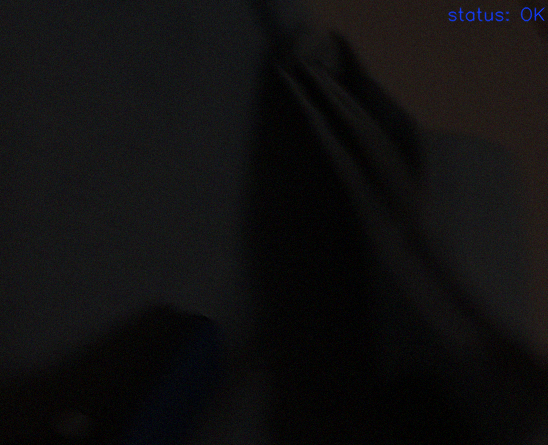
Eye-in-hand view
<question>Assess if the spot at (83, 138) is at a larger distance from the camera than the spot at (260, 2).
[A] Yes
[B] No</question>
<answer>B</answer>
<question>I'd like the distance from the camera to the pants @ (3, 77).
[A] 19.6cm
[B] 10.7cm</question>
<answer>B</answer>
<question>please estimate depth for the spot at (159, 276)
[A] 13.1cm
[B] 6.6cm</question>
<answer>A</answer>
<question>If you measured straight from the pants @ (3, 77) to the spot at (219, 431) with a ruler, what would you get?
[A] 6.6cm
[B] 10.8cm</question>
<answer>B</answer>
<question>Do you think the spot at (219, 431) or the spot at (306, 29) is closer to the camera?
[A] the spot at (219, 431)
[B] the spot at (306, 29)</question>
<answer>A</answer>
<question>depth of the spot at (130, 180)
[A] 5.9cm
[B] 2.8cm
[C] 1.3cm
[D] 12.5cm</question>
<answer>D</answer>
